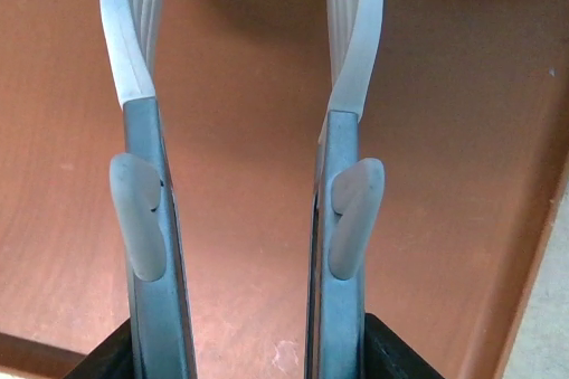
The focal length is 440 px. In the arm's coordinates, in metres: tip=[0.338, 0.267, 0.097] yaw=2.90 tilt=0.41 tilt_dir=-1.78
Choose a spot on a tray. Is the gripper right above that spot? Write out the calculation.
Tray: at (7, 268)
Going straight down, the gripper lands at: (256, 253)
Gap right in the picture ~ -0.105 m
Gap up in the picture ~ -0.006 m
Picture right, in the arm's axes = (cos(yaw), sin(yaw)) = (cos(2.90), sin(2.90)) = (-0.971, 0.239)
Picture up, in the arm's axes = (-sin(yaw), cos(yaw)) = (-0.239, -0.971)
Move = gap right * picture right + gap up * picture up = -0.105 * (-0.971, 0.239) + (-0.006) * (-0.239, -0.971) = (0.103, -0.019) m
Target = tip + move = (0.338, 0.267) + (0.103, -0.019) = (0.441, 0.248) m
Distance to move = sqrt(0.103**2 + (-0.019)**2) = 0.105 m
Lined up (within 0.02 m)? 0.105 >= 0.02, so no
